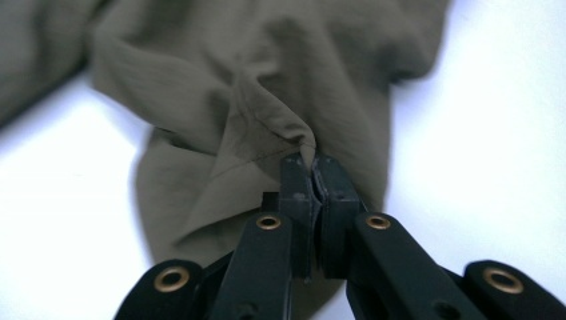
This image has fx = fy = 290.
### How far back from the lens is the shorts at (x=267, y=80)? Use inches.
I'd estimate 5.2 in.

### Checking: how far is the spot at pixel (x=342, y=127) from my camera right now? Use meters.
It's roughly 0.126 m from the lens.

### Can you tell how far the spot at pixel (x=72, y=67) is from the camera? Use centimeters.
It's roughly 15.9 cm from the lens.

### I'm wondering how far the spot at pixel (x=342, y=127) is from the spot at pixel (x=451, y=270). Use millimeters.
I'd say 102 mm.

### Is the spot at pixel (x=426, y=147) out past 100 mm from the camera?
yes

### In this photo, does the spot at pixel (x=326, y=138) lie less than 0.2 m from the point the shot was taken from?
yes

